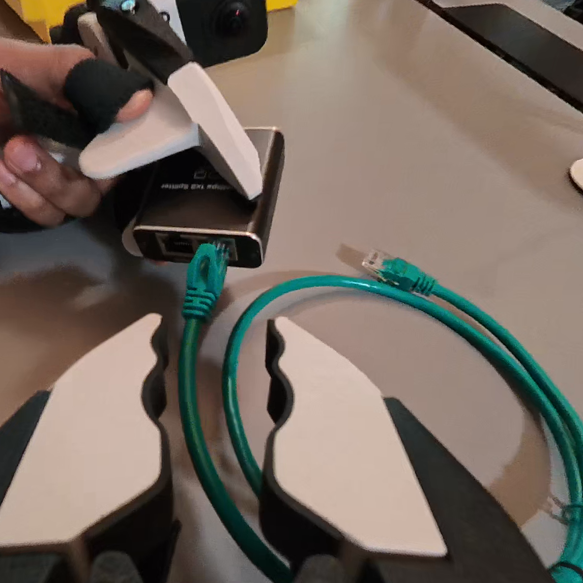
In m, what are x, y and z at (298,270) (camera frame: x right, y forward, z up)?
(0.001, 0.245, 0.009)

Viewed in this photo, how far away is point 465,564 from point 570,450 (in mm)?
170

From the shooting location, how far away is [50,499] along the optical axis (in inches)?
2.32

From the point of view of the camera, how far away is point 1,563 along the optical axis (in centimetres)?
4.9

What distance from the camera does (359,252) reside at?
0.871 feet

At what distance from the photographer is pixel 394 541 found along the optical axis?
6.4cm

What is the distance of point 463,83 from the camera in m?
0.442

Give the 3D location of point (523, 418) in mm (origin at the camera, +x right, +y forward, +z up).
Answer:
(109, 215, -65)

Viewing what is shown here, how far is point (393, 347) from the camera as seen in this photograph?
224 millimetres

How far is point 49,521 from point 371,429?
6.4cm

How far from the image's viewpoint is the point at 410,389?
0.689ft

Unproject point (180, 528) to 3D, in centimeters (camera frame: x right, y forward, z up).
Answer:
(-4.3, 14.1, -9.2)

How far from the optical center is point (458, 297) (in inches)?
9.60

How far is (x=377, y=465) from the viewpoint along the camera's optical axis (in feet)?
0.256

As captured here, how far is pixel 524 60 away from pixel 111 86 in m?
0.475
